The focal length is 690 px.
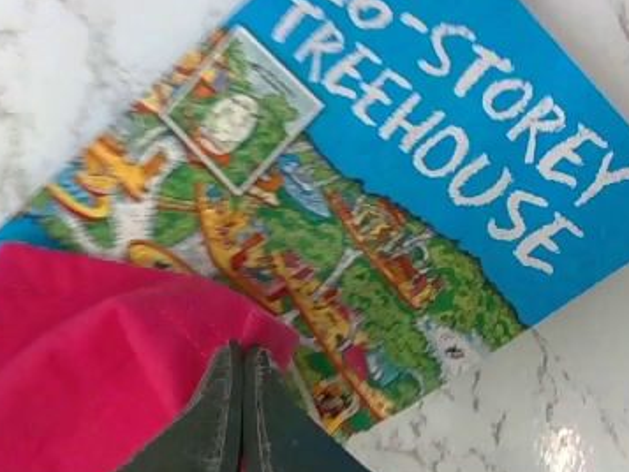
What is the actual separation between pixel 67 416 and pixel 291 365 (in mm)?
74

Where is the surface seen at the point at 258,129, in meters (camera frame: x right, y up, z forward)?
(-0.018, 0.033, 0.214)

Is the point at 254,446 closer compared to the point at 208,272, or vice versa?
the point at 254,446

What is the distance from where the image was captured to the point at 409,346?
0.650 feet

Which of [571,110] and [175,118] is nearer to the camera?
[571,110]

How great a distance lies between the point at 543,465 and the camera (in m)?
0.215

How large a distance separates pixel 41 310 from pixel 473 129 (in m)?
0.146

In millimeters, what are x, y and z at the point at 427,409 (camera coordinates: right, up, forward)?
(36, -56, 223)

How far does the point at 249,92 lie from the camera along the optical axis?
0.215 meters

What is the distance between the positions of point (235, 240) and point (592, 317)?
0.111 m

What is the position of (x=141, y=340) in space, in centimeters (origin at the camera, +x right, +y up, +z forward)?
(-5.0, -3.1, 19.6)

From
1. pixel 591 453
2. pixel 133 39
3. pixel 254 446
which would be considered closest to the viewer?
pixel 254 446

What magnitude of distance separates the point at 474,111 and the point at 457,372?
0.073 m

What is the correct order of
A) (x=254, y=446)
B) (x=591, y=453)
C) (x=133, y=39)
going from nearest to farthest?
(x=254, y=446) → (x=591, y=453) → (x=133, y=39)

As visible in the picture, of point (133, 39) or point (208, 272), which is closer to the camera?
point (208, 272)

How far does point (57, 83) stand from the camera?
0.847ft

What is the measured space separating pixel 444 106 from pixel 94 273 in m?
0.120

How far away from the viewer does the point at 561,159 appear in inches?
7.52

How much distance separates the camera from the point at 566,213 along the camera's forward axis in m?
0.190

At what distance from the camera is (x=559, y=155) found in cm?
19.1

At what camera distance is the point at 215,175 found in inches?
8.54

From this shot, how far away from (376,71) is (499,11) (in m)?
0.037

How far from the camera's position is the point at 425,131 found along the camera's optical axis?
202 millimetres
